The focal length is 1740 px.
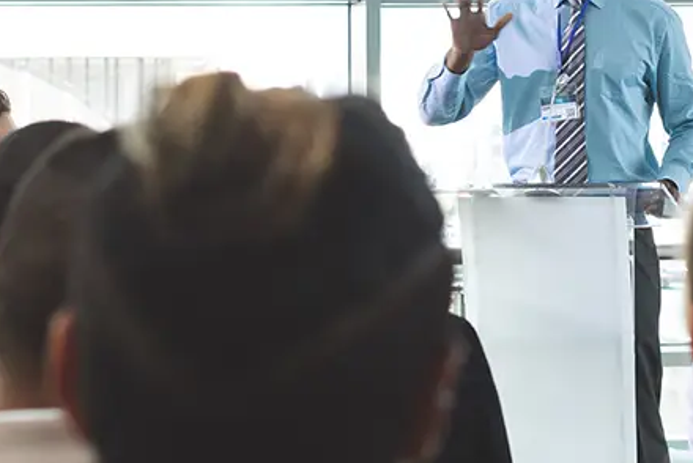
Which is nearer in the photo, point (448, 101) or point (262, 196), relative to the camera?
point (262, 196)

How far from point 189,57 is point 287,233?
7.90m

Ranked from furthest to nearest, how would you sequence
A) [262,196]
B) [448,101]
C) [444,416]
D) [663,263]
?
[663,263] → [448,101] → [444,416] → [262,196]

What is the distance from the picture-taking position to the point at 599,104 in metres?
5.89

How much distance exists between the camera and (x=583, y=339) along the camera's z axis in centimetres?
464

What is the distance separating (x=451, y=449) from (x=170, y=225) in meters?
2.36

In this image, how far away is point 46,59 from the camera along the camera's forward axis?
8328 millimetres

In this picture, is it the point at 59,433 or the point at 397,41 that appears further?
the point at 397,41

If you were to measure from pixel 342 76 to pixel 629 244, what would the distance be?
382 cm

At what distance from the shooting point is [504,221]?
15.0 feet

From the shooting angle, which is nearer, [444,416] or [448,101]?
[444,416]

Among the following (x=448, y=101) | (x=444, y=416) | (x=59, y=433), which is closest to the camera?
(x=444, y=416)

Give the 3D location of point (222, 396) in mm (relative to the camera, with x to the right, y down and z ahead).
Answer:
(-46, 61, 644)

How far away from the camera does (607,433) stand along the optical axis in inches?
185

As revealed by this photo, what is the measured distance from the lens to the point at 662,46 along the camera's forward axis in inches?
235

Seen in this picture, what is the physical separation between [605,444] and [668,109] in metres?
1.66

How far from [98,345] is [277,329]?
8 cm

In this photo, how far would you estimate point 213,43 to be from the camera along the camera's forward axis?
8478 millimetres

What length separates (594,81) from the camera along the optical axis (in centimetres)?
590

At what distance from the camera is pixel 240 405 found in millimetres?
643

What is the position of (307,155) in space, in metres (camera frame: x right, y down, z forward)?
(-0.01, -0.03, 0.66)

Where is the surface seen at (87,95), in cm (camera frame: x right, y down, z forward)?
(-126, -67, 841)

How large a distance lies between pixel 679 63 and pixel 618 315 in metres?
1.62
